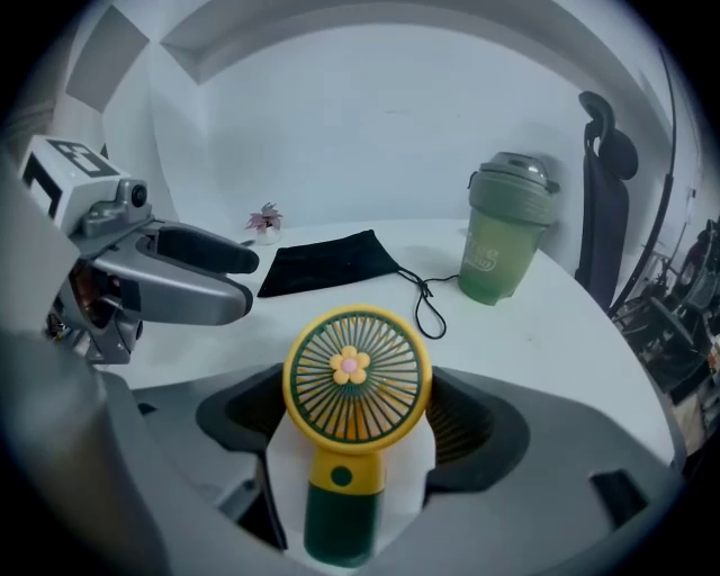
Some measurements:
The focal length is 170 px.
<question>At what distance from the camera does the small hand fan at pixel 354,389 appear? A rough figure will do.</question>
<answer>About 0.07 m from the camera.</answer>
<question>At what distance from the camera does the surface at 302,412 appear? A rough figure will do.</question>
<answer>About 0.06 m from the camera.</answer>
<question>At what distance from the camera does the surface at 406,303 appear? A rough figure will do.</question>
<answer>About 0.19 m from the camera.</answer>
